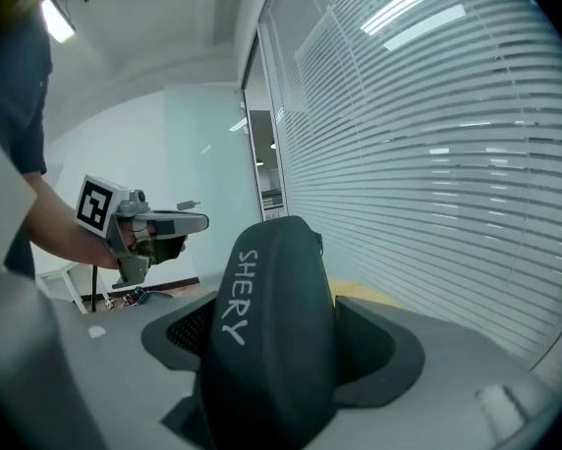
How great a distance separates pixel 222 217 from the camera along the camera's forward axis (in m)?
1.625

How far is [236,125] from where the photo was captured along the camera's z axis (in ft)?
4.766

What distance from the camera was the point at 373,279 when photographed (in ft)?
1.375

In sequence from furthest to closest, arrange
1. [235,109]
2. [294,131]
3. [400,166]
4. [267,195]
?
[267,195], [235,109], [294,131], [400,166]

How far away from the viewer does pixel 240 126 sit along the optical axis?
1.474 m

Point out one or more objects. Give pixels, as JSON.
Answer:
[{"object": "case", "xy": [268, 317]}]

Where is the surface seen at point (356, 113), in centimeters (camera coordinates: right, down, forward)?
(21.7, -31.9, 34.0)

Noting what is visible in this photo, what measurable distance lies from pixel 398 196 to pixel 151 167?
1.883m

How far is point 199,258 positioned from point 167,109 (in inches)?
67.43

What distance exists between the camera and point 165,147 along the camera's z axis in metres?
1.178

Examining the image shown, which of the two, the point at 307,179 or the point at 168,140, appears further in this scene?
the point at 168,140

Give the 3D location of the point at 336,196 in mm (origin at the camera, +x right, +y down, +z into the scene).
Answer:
(203, -102, 519)

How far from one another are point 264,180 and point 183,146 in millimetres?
1175

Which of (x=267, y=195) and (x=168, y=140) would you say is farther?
(x=267, y=195)

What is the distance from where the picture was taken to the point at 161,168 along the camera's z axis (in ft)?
3.969

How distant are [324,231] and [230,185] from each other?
131.3cm

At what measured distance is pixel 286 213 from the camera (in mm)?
951

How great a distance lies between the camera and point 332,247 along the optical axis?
1.968 ft
